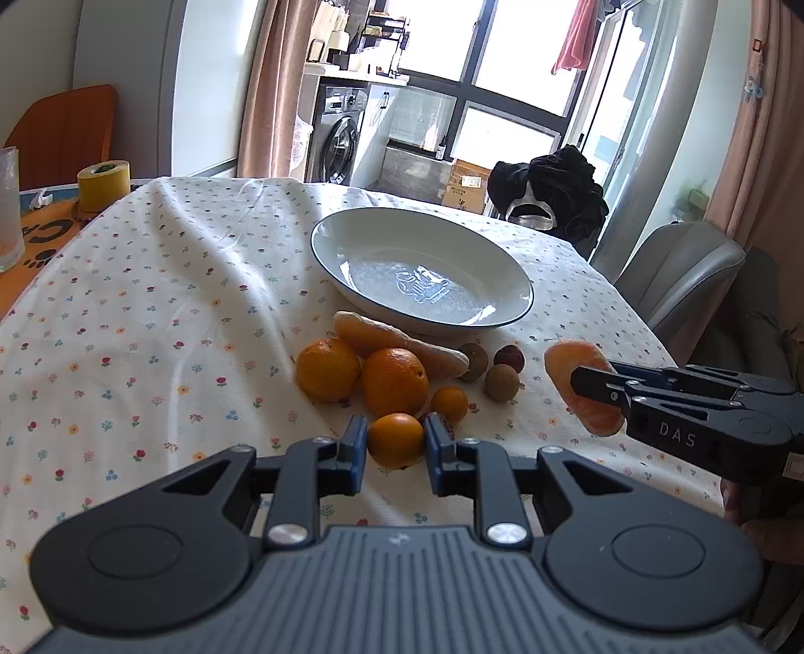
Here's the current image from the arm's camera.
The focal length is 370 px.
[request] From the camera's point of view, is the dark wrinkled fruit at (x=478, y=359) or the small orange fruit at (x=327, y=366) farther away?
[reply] the dark wrinkled fruit
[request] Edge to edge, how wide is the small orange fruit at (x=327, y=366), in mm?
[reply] 38 millimeters
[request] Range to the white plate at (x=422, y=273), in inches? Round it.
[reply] 15 inches
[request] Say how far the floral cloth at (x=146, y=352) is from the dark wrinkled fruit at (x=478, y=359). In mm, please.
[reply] 236 millimeters
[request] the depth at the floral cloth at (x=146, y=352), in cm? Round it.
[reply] 21 centimeters
